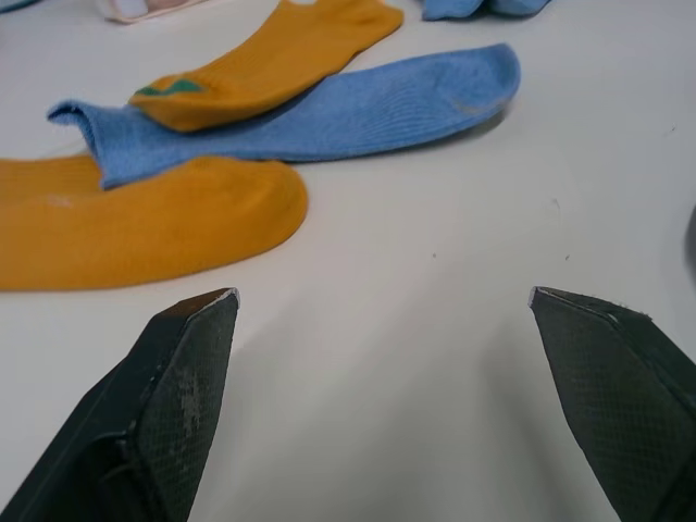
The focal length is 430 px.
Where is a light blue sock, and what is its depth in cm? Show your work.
Position in the image: (417, 100)
Endpoints: (88, 145), (517, 89)
Span in pixels = sqrt((517 - 88)**2 + (145 - 89)**2) = 433 px
Physical span ~ 19.3 cm
Distance from the camera = focal length * physical span / span in pixels = 430 * 19.3 / 433 = 19.2 cm
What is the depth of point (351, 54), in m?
0.260
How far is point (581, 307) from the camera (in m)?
0.079
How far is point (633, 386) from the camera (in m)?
0.065
